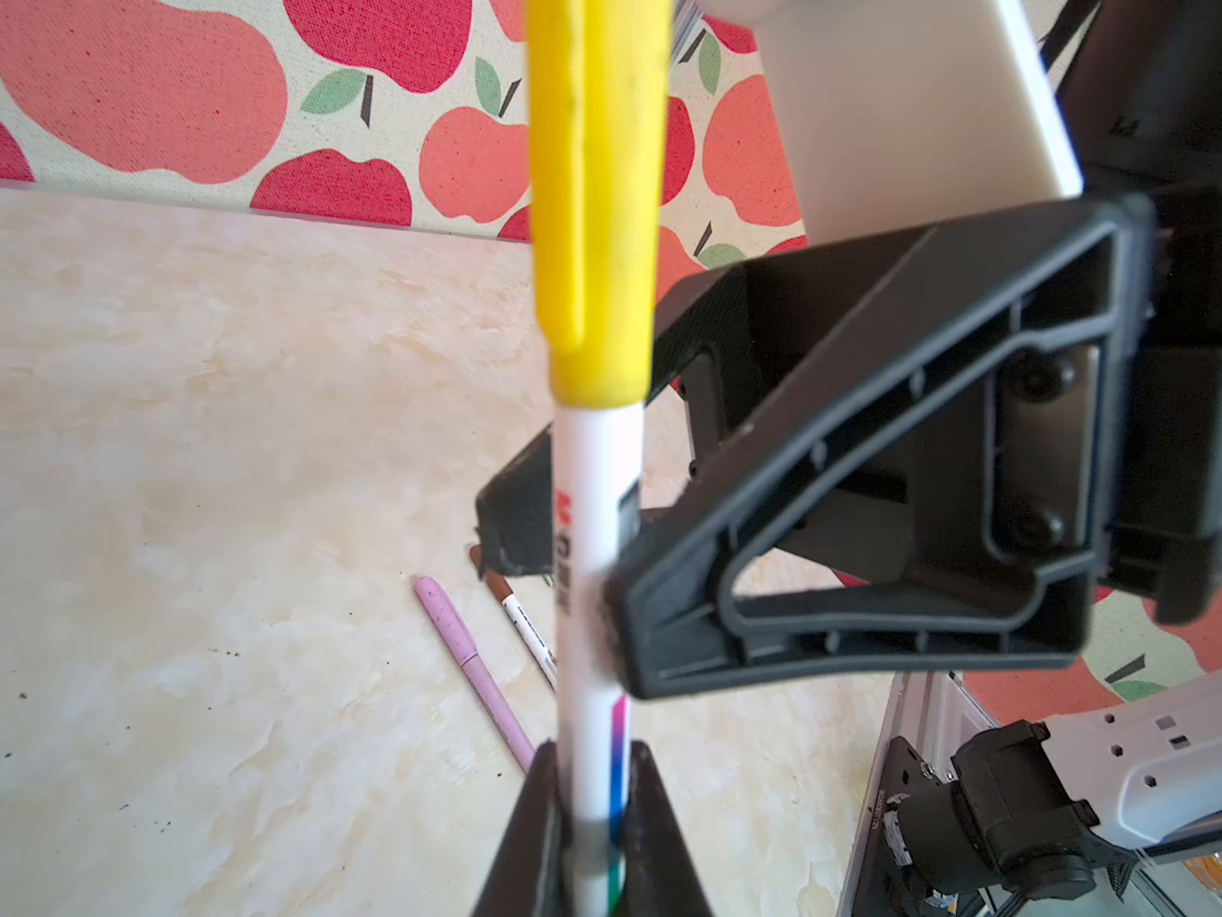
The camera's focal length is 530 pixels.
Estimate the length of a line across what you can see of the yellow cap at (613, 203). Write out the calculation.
Physical span ≈ 1.1 cm
Opposite edges: (533, 203), (658, 203)
Apparent span = 658 - 533 = 125 px
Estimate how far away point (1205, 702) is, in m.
0.306
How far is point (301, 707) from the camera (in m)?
0.272
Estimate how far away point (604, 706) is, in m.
0.066
